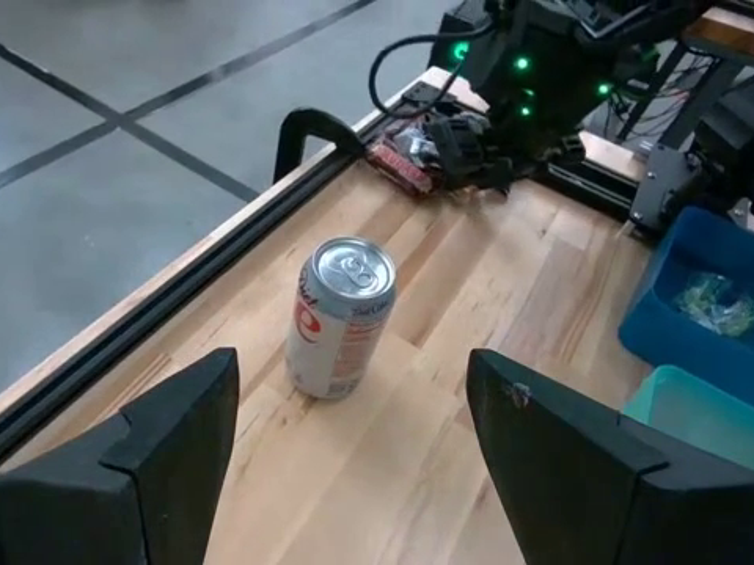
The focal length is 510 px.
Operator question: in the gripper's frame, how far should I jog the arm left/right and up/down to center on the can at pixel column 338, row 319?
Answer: right: 0.5 cm and down: 7.4 cm
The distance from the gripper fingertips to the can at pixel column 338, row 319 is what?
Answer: about 21.3 cm
